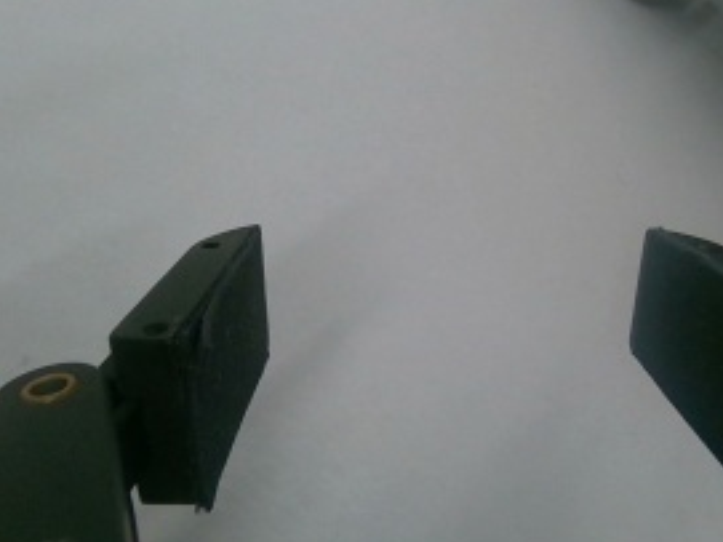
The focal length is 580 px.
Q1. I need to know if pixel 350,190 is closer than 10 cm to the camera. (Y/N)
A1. N.

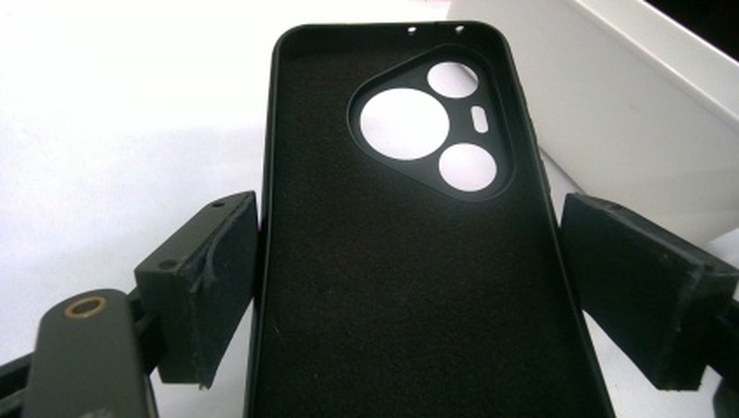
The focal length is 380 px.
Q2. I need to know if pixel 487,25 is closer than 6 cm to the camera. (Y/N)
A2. N.

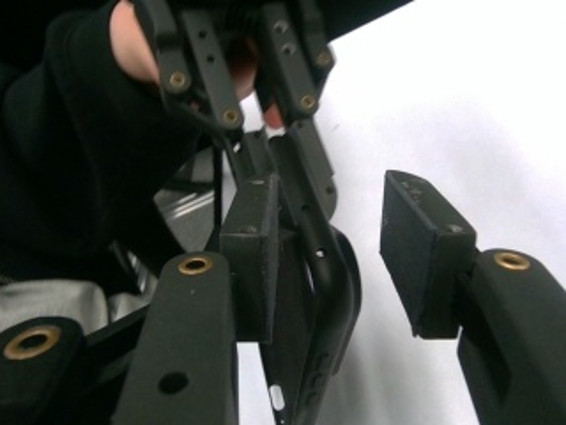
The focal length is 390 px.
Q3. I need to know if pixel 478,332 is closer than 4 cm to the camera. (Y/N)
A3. N.

